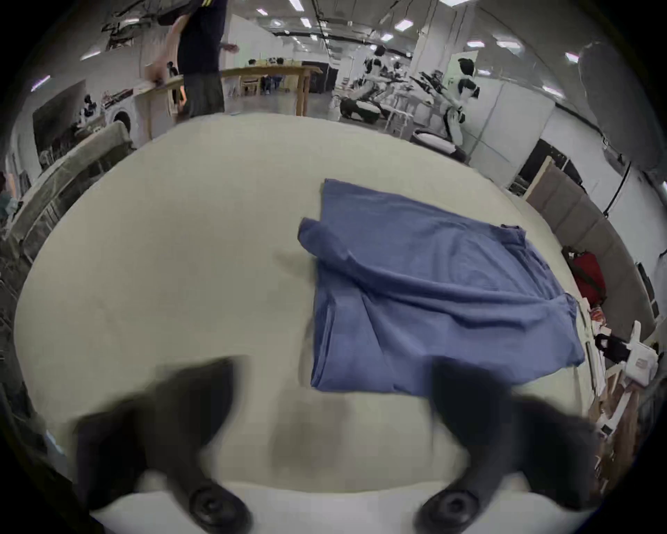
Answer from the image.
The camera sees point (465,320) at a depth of 19.2 cm.
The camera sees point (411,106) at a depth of 264.5 cm.
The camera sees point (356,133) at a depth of 62.6 cm.
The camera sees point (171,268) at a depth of 17.3 cm.
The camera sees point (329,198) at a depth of 29.0 cm.
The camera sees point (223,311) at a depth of 15.9 cm.
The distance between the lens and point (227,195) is 26.4 cm.
